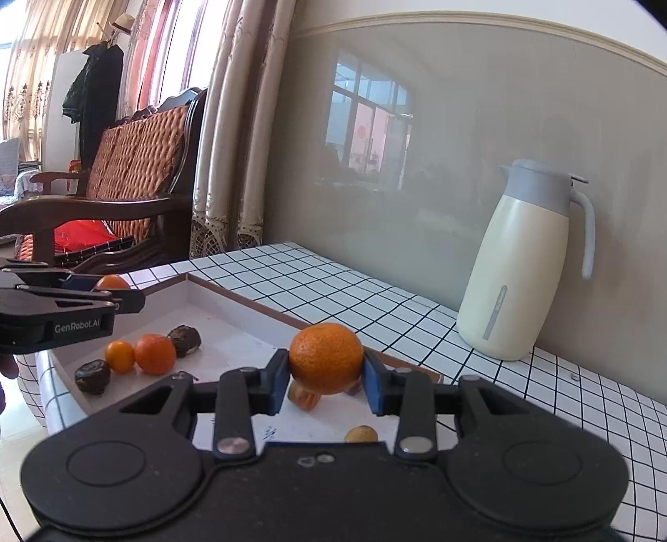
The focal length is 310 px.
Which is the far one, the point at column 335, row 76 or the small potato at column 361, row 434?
point at column 335, row 76

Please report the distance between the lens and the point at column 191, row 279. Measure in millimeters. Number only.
381

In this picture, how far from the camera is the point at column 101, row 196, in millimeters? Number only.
1258

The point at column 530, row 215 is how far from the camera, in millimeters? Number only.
327

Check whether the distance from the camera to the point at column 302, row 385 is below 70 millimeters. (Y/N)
N.

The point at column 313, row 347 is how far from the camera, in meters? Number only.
0.134

